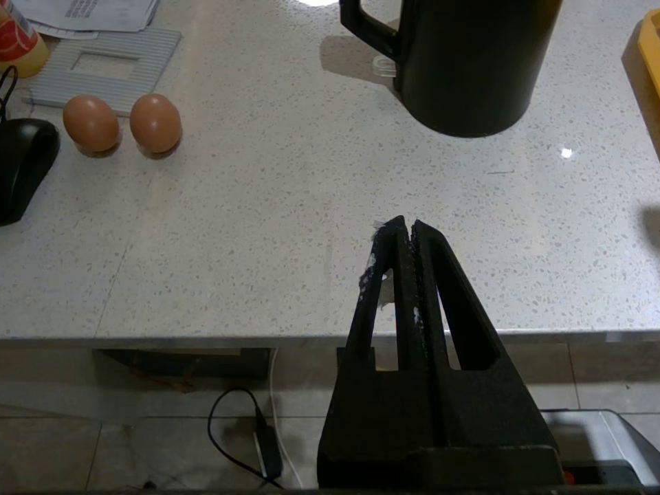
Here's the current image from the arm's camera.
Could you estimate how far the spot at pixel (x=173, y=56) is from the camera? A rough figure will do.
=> about 20 inches
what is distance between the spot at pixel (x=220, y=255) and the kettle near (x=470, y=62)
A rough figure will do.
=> about 10 inches
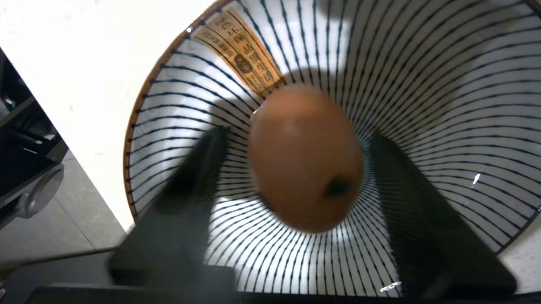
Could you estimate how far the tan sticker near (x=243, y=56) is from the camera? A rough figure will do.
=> about 4 inches
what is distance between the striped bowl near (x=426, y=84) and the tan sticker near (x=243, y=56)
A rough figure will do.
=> about 3 inches
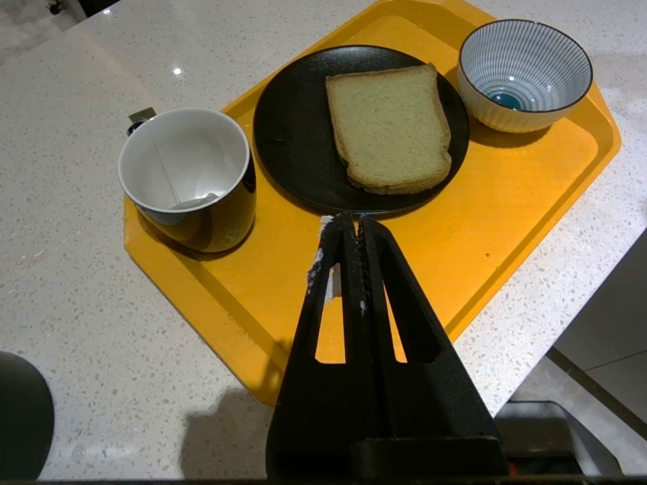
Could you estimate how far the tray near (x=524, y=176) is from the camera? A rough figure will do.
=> about 16 inches
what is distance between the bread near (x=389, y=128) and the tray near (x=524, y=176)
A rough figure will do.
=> about 5 inches
